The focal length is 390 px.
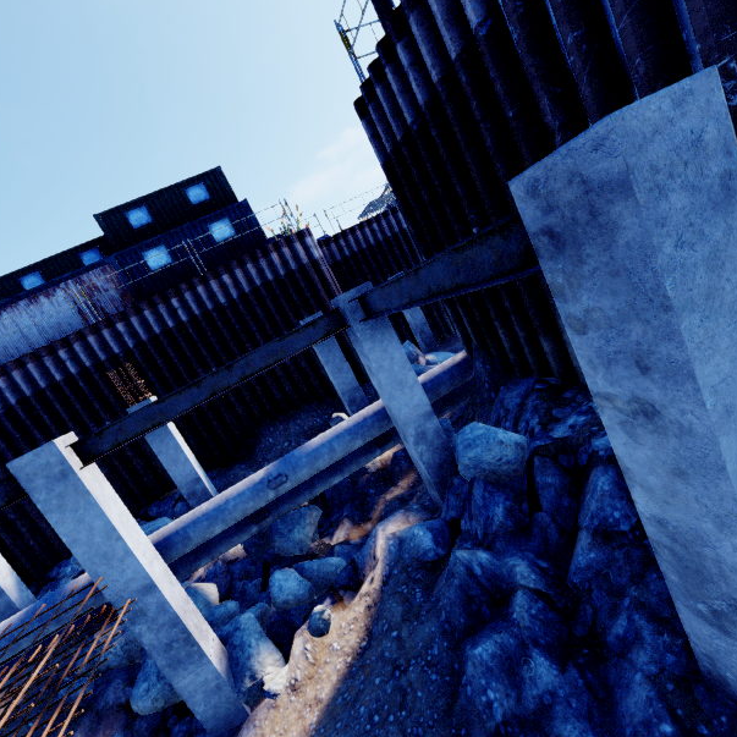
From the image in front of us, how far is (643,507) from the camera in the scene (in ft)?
7.61

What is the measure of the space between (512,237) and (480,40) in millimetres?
3589

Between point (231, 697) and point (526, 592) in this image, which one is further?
point (231, 697)

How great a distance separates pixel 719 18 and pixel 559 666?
5330 mm

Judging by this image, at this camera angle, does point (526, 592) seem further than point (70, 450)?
No

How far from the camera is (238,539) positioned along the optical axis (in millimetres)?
8513

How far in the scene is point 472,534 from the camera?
5695mm

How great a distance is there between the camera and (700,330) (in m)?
1.63

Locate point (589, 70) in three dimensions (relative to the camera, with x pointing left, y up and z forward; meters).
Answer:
(-2.11, 2.84, 3.76)

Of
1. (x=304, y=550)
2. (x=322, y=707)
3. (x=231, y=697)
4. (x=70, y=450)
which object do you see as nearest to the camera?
(x=322, y=707)

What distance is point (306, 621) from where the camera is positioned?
691cm

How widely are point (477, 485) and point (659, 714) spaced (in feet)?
10.2

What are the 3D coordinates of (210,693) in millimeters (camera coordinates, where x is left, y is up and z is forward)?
(2431, -5021, 5965)

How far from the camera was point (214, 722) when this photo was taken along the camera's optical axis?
236 inches

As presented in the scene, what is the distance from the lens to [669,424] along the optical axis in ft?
6.13

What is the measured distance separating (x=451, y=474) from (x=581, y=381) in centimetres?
262

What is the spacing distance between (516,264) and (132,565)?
6350mm

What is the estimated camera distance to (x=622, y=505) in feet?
12.4

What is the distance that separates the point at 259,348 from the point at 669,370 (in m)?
5.45

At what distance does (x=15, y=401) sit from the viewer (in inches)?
519

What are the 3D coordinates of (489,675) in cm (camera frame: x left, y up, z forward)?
(-112, -283, 354)

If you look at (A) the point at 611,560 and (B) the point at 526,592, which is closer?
(A) the point at 611,560

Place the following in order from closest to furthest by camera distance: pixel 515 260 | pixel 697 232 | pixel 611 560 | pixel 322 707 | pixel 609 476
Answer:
pixel 697 232, pixel 515 260, pixel 611 560, pixel 609 476, pixel 322 707
